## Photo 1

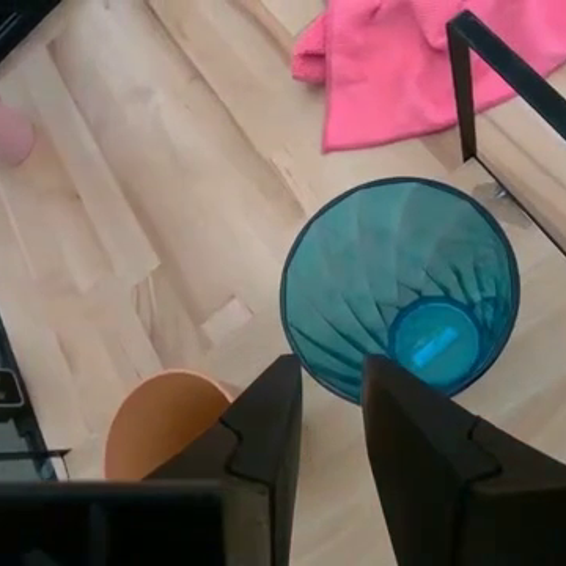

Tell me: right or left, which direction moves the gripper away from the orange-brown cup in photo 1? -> right
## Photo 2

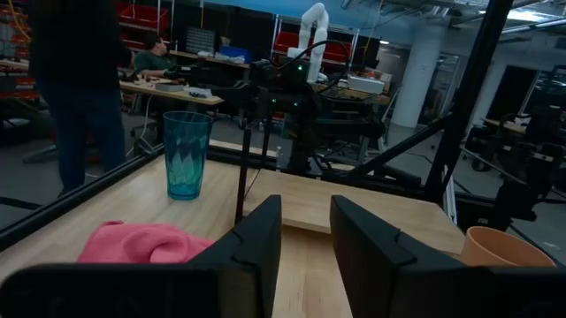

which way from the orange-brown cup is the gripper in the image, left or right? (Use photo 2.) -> left
